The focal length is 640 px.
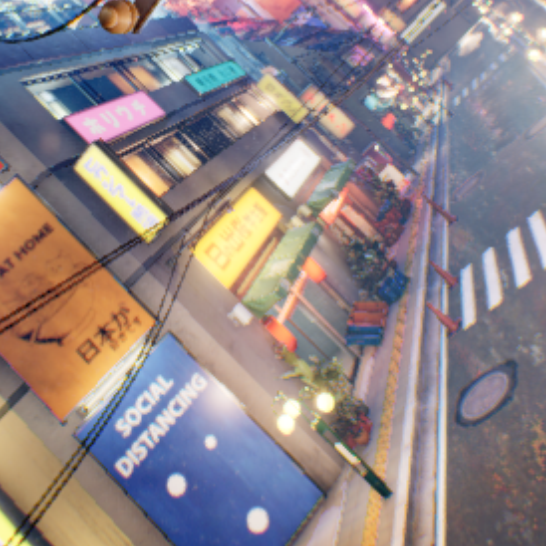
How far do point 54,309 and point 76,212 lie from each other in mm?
2133

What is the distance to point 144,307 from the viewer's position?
1357 centimetres

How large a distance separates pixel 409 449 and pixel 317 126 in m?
25.4

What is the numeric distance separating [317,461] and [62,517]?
5.21 m

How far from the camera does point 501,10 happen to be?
6023cm

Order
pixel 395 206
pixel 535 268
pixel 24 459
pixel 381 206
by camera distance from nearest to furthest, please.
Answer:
pixel 24 459 < pixel 535 268 < pixel 381 206 < pixel 395 206

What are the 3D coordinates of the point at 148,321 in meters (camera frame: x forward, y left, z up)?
(13.54, 2.64, -0.92)

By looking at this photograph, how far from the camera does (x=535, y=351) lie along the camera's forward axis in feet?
41.0

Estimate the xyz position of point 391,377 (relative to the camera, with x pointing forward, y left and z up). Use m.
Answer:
(16.06, -2.56, -2.16)

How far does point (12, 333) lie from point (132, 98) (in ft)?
27.5

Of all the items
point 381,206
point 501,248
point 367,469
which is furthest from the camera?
point 381,206

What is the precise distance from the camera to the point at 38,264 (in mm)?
13016

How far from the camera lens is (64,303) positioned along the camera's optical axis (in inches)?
515

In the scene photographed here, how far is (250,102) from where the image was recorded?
27.2 m

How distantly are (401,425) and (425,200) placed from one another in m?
14.4

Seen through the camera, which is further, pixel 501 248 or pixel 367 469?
pixel 501 248

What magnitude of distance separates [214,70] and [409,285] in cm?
1138

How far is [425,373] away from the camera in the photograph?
15.3 m

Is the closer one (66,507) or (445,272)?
(66,507)

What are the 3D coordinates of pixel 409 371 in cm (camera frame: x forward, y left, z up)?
(1550, -286, -195)

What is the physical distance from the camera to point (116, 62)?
19551 mm

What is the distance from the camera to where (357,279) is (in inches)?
863

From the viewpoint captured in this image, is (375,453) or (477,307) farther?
(477,307)
